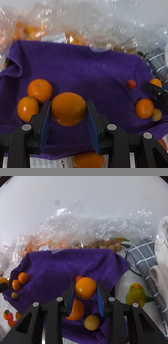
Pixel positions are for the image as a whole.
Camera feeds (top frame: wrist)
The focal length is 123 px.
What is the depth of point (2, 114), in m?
0.140
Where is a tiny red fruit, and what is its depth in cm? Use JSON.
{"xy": [130, 84], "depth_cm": 24.4}
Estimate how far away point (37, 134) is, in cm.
7.1
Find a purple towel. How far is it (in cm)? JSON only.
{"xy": [80, 70], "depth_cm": 26.2}
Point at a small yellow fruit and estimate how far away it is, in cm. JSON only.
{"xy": [156, 114], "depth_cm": 19.8}
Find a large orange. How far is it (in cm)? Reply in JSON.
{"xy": [68, 108], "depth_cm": 10.4}
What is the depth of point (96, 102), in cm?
21.6
